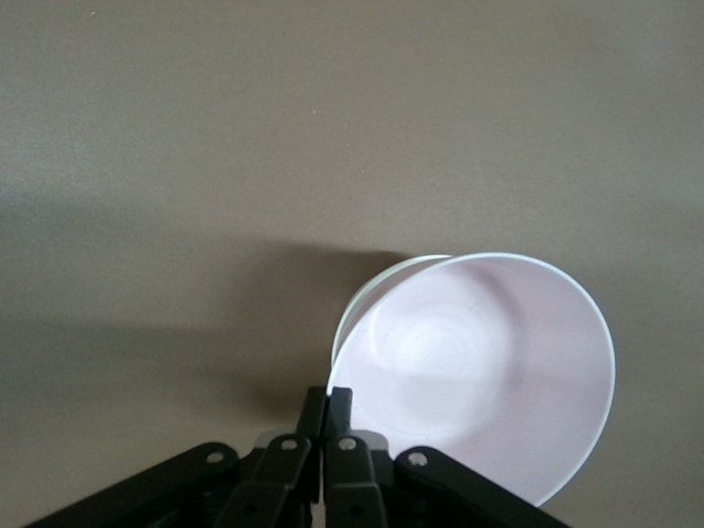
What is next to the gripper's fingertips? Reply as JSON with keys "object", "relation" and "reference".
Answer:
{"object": "white round container", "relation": "next to", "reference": "gripper fingertips"}
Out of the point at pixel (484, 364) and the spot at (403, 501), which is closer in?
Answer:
the spot at (403, 501)
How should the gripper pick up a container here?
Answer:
Pinch its rim gently
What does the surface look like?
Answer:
Plain, smooth, greyish-brown
